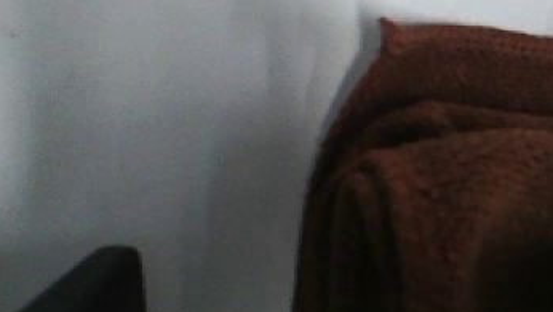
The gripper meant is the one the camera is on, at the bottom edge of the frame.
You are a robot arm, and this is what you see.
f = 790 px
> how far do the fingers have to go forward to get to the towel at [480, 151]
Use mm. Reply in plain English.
Counting only the direction the gripper points, the towel at [480, 151] is ahead of the jaw tips by 6 mm.
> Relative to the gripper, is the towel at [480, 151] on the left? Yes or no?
no
